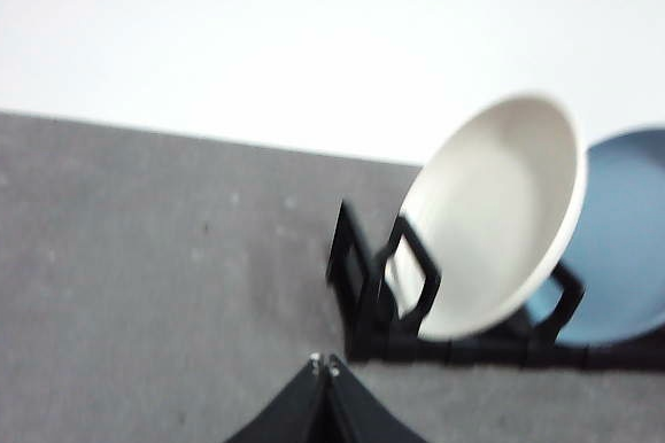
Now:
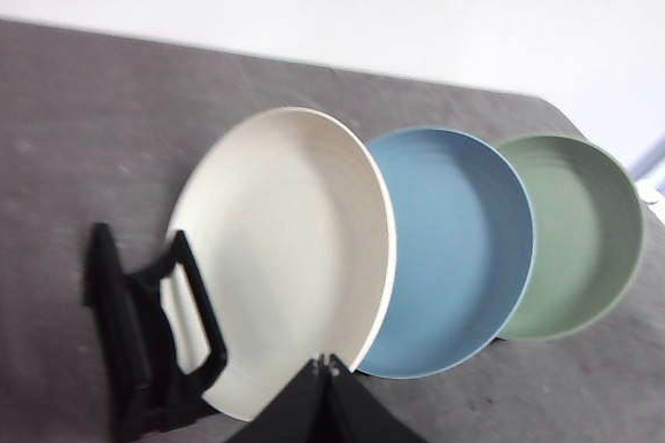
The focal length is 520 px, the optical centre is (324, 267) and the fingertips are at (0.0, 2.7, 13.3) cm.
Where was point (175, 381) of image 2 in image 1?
[394, 324]
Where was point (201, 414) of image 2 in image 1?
[417, 348]
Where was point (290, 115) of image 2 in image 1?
[503, 105]
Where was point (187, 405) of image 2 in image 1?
[406, 341]
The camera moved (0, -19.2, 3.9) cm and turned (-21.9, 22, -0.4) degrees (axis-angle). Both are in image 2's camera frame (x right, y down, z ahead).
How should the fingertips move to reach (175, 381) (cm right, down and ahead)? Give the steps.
Match in image 1: (394, 324)
Lens distortion: small
Without the rotation = (394, 324) rotated by (21.9, -22, 0.4) degrees = (188, 117)
Disparity in y = 117 - 381 = -264 px
Pixels from centre = 117 - 267 = -150 px
Depth = (focal length * move down - pixels from centre * move ahead) / disparity = (520 * (-19.2) - (-150) * 3.9) / (-264) = (-9984 - (-585)) / (-264) = -9399 / (-264) = 35.6 cm
Right of the camera = (x - centre x) * depth / focal length = (175 - 324) * 35.6 / 520 = -10.2 cm
Down from the camera = (y - centre y) * depth / focal length = (381 - 267) * 35.6 / 520 = 7.8 cm
From the fingertips = (right, down, depth) - fingertips = (-10.2, 7.8, 35.6) - (0.0, 2.7, 13.3) = (-10.2, 5.1, 22.3) cm
Between the fingers? no
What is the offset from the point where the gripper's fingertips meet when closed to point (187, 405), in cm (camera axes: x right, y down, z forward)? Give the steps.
Match in image 1: (406, 341)
Lens distortion: small
Without the rotation = (406, 341) rotated by (21.9, -22, 0.4) degrees = (201, 136)
Disparity in y = 136 - 405 = -269 px
Pixels from centre = 136 - 267 = -131 px
Depth = (focal length * move down - pixels from centre * move ahead) / disparity = (520 * (-19.2) - (-131) * 3.9) / (-269) = (-9984 - (-510.9)) / (-269) = -9473.1 / (-269) = 35.2 cm
Right of the camera = (x - centre x) * depth / focal length = (187 - 324) * 35.2 / 520 = -9.3 cm
Down from the camera = (y - centre y) * depth / focal length = (405 - 267) * 35.2 / 520 = 9.3 cm
From the fingertips = (right, down, depth) - fingertips = (-9.3, 9.3, 35.2) - (0.0, 2.7, 13.3) = (-9.3, 6.6, 21.9) cm
Between the fingers? no
